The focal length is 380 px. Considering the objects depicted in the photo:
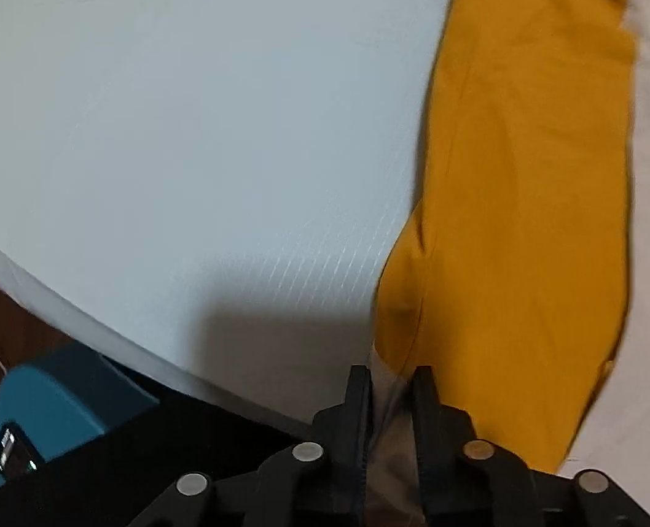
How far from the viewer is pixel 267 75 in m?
0.133

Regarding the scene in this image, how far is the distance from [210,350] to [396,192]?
0.082m

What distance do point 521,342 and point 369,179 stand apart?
0.247 ft

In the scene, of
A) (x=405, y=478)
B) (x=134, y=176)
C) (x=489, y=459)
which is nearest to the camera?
(x=489, y=459)

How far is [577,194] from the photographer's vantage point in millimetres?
120

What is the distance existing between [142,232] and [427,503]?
0.125 meters

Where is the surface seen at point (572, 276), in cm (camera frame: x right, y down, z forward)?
(8.8, 0.4, 11.5)

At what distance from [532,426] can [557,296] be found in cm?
4.7

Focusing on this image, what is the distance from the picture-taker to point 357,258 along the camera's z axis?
0.123 metres

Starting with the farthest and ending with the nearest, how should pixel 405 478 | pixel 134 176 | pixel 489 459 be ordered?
pixel 134 176 → pixel 405 478 → pixel 489 459

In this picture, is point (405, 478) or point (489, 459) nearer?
point (489, 459)

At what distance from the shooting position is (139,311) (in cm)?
12.6

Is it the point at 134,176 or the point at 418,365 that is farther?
the point at 134,176

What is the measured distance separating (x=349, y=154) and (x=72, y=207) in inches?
4.62

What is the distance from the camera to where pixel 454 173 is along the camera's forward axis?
11.7cm

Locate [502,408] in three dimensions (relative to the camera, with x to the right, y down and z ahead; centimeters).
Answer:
(5.6, 4.7, 10.5)

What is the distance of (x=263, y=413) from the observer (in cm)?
11.8

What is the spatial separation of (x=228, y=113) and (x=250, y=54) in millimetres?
29

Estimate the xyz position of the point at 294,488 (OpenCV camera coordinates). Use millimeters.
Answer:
(-7, 42, 63)

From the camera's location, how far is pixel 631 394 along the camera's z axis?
11.1cm

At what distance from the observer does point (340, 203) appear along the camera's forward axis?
0.126 meters

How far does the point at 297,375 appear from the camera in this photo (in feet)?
0.389
